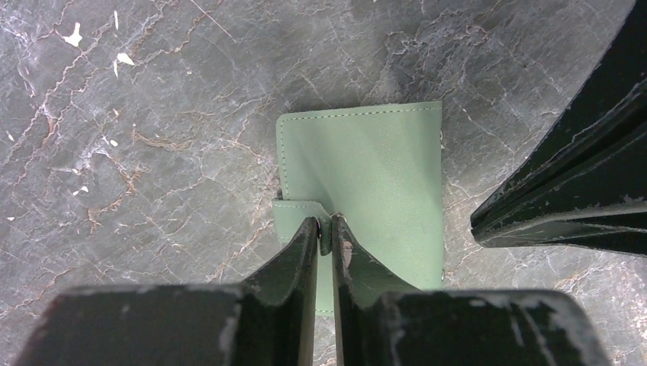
Looking at the image, how far left or right of the fingertips is the green wallet at pixel (360,152)?
-> 1.7 cm right
What distance along the pointing axis separates the jaws from the green wallet at pixel (360,152)?
Options: 1.5 cm | 3.0 cm
-> 3.0 cm
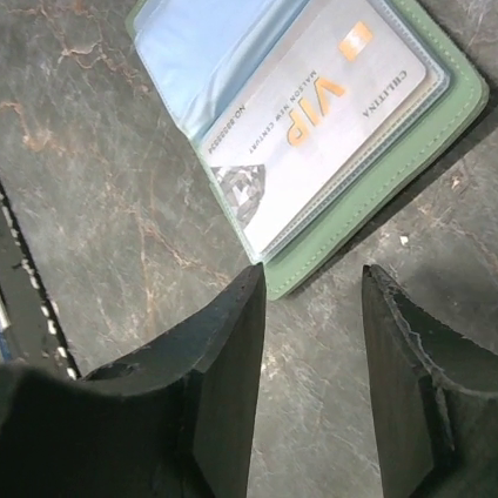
Looking at the image, how far left or right of the fingertips is the green wallet at pixel (418,146)?
Options: 3.1 cm left | 3.1 cm right
-> 3.1 cm right
What distance along the pointing axis separates the jaws from the silvery-white credit card at pixel (340,74)?
Options: 10.9 cm | 21.0 cm | 5.6 cm | 40.7 cm
-> 5.6 cm
